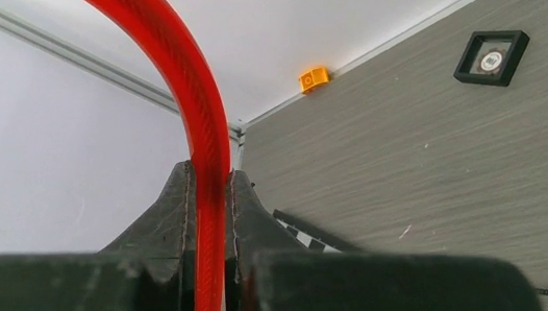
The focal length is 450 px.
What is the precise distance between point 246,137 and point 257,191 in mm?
173

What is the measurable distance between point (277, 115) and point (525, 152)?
0.535m

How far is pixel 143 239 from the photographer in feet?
0.287

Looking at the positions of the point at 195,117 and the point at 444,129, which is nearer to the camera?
the point at 195,117

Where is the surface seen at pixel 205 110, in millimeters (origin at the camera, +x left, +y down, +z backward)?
(18, -12, -119)

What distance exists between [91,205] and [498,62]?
73.0 centimetres

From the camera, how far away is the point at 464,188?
0.586 metres

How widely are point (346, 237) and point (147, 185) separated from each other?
460 millimetres

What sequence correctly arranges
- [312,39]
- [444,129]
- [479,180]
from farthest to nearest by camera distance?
1. [312,39]
2. [444,129]
3. [479,180]

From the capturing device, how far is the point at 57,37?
0.881 metres

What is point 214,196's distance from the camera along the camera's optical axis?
0.432 ft

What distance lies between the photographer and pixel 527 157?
539 mm

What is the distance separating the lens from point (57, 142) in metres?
0.850

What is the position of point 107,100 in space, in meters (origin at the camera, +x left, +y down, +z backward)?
(0.364, -0.119, -0.946)

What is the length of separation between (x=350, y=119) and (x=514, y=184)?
0.307m

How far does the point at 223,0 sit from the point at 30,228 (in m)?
0.533

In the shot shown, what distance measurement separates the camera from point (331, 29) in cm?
80.4

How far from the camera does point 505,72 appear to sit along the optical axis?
0.586 m

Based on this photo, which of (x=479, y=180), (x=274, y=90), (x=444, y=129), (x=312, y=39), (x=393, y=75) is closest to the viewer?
(x=479, y=180)

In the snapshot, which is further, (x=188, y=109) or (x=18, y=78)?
(x=18, y=78)

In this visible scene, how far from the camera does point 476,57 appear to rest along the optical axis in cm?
63.5

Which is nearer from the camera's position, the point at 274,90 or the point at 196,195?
the point at 196,195

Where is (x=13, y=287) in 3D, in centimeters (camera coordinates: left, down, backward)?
(1.9, 1.0, -3.1)
